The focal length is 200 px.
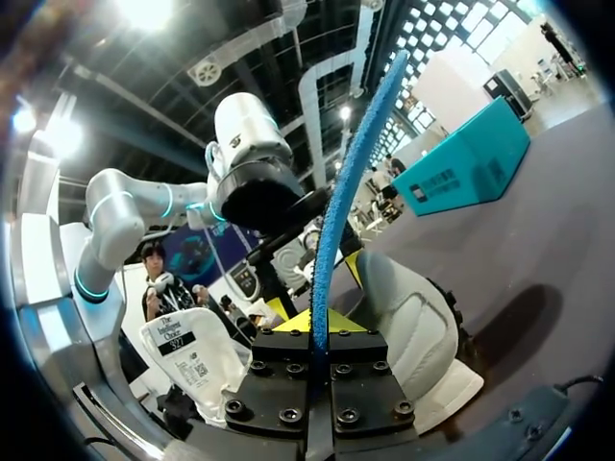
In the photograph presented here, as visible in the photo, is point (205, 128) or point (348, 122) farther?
point (348, 122)

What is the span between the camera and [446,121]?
4.367 metres

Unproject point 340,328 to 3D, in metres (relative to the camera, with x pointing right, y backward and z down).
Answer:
(0.009, -0.088, 0.044)

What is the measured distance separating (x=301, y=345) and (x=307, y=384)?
1.7 cm

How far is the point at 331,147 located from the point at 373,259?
27.415 ft

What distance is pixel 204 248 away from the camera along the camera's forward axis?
5.441 feet

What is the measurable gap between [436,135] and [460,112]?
1.416m

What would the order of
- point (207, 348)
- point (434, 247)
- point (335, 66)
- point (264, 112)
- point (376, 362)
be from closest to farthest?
point (376, 362), point (207, 348), point (264, 112), point (434, 247), point (335, 66)

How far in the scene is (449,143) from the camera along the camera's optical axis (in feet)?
0.939

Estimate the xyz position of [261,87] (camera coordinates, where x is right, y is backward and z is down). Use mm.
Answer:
(-1642, -4363, -4147)

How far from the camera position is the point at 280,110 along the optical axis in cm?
541.6

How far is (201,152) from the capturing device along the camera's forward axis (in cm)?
475.7

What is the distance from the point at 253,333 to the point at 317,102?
657.2 cm

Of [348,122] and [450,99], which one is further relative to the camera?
[348,122]

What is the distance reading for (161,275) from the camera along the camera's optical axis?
112.3cm

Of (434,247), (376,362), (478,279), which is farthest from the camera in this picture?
(434,247)

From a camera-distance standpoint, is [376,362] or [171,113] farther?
[171,113]

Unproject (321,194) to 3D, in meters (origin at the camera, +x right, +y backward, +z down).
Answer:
(0.001, -0.207, -0.043)

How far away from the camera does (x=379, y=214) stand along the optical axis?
14.849ft

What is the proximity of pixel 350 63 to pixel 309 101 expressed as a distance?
1.826 meters

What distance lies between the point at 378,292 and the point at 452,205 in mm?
402

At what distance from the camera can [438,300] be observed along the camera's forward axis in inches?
4.07

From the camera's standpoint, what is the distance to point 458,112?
3.781 metres
